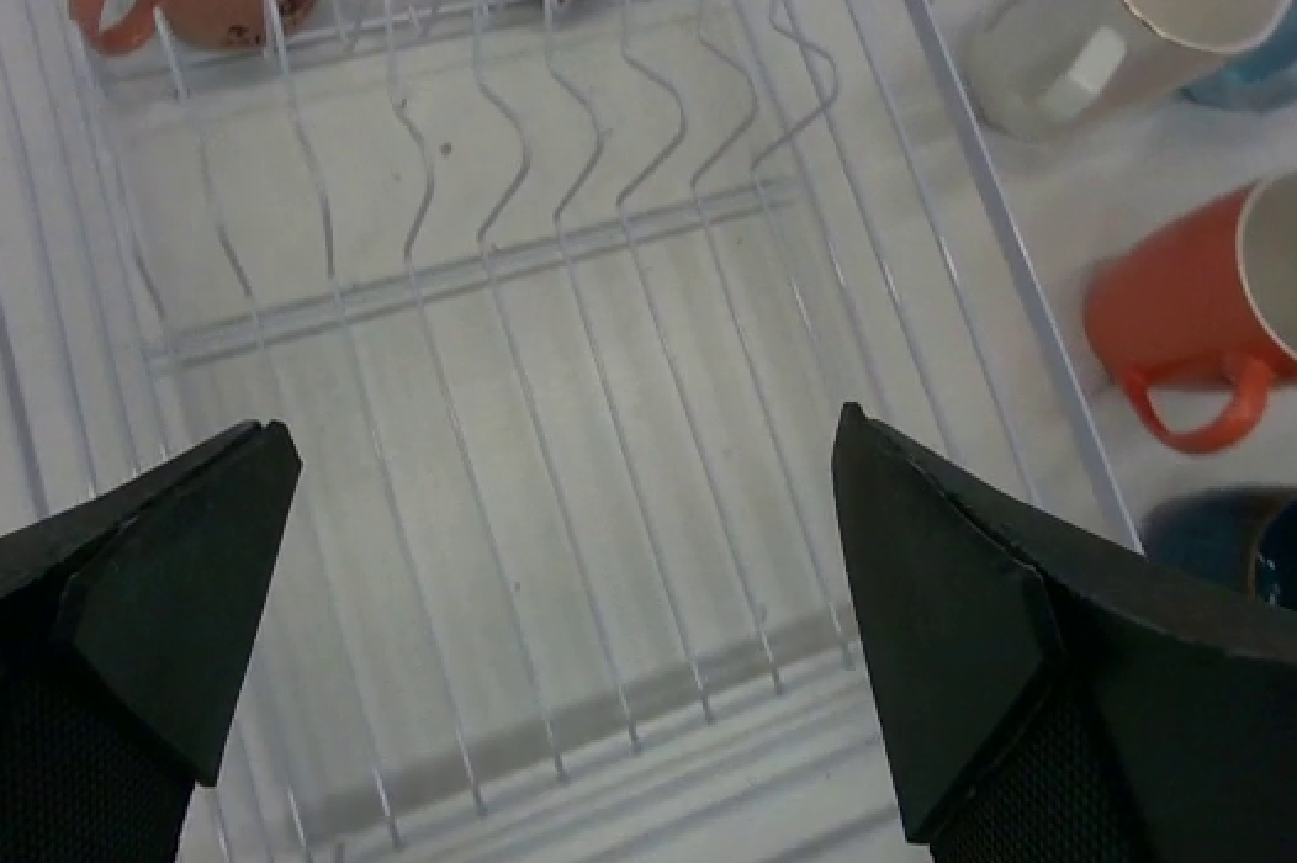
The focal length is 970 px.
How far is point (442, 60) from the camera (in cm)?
41.6
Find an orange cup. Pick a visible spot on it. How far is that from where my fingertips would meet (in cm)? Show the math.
Where the fingertips would meet: at (551, 492), depth ≈ 14.8 cm
Orange cup: at (1248, 294), depth ≈ 34.7 cm
Ahead = object depth - fingertip depth = 34.7 - 14.8 = 19.9 cm
Right of the fingertips ≈ 24.3 cm
Down from the fingertips ≈ -3.8 cm
Total distance = √(ahead² + right² + down²) = √(19.9² + 24.3² + (-3.8)²) = 31.6 cm
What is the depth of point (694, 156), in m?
0.428
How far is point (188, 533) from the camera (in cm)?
12.2
